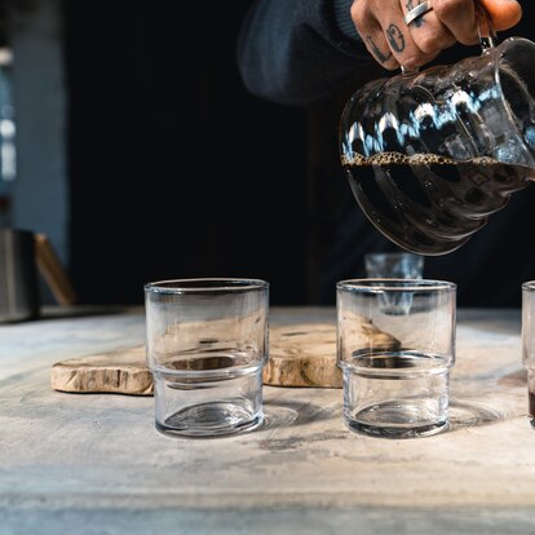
How far is the glass base seen at (211, 420) to the glass rim seen at (206, 284)?
[A] 18.6 centimeters
[B] 8.5 centimeters
=> [B]
How far is the spot at pixel (379, 397) to the glass coffee carafe seen at (456, 142)?
[A] 15.8 centimeters
[B] 8.7 centimeters
[C] 28.5 centimeters
=> [A]
How far is the spot at pixel (405, 194) to the spot at pixel (428, 141)?
[A] 4.3 centimeters
[B] 8.3 centimeters
[C] 1.1 centimeters
[D] 2.2 centimeters
=> [A]
